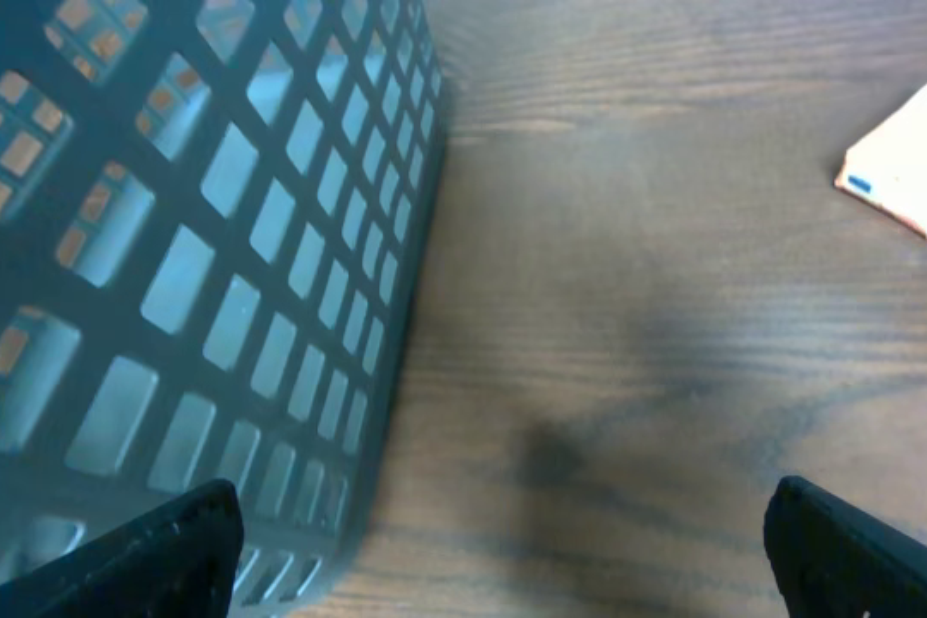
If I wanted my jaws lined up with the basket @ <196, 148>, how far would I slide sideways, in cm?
7.5 cm to the left

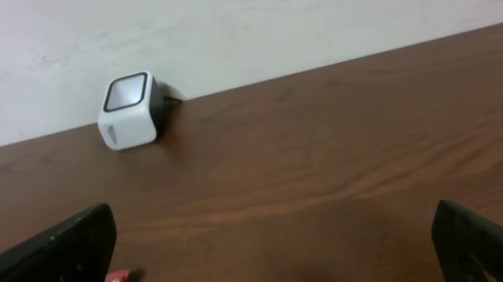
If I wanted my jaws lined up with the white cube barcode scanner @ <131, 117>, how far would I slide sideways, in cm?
21.4 cm to the left

